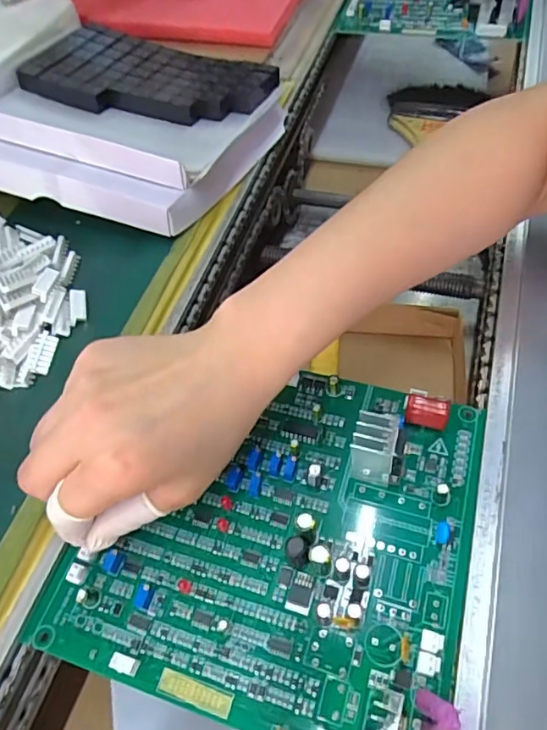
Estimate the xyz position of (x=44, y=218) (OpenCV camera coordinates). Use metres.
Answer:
(-0.169, -0.108, 0.400)

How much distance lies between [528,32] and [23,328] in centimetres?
53.6

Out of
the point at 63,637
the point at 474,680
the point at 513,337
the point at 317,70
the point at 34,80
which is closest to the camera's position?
the point at 474,680

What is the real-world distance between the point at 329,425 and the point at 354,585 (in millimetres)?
85

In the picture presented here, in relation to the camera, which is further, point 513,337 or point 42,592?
point 513,337

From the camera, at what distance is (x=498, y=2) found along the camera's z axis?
513 millimetres

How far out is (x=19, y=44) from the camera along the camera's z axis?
1.622 feet

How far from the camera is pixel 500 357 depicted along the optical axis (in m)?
0.308

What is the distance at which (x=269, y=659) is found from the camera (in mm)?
238

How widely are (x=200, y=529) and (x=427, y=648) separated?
11.7 cm

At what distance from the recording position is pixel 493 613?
0.234 metres

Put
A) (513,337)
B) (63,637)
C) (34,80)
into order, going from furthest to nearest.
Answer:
(34,80) → (513,337) → (63,637)

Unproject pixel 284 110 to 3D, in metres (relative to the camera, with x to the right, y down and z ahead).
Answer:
(0.010, -0.221, 0.471)

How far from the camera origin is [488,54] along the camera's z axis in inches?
26.07

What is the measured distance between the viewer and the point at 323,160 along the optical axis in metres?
0.590

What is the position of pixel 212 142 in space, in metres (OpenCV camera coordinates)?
(-0.046, -0.168, 0.411)

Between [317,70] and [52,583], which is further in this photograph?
[317,70]

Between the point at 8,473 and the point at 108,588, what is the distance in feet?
0.293

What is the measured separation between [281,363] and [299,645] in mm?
125

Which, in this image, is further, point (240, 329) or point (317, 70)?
point (317, 70)

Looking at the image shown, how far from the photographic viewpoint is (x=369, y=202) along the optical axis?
27.2 cm

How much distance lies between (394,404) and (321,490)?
0.215ft

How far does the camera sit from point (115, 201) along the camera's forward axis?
14.62 inches
